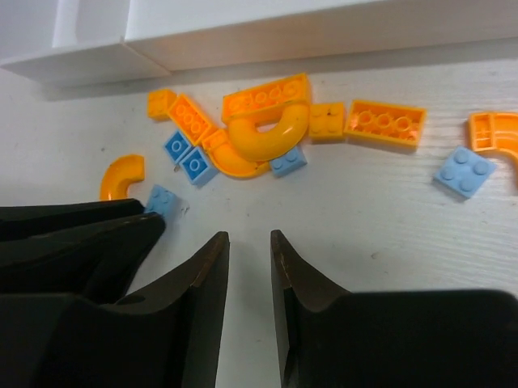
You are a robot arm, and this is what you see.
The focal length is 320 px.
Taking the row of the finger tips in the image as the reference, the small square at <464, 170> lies above it.
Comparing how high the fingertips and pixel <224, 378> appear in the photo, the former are higher.
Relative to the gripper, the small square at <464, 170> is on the right.
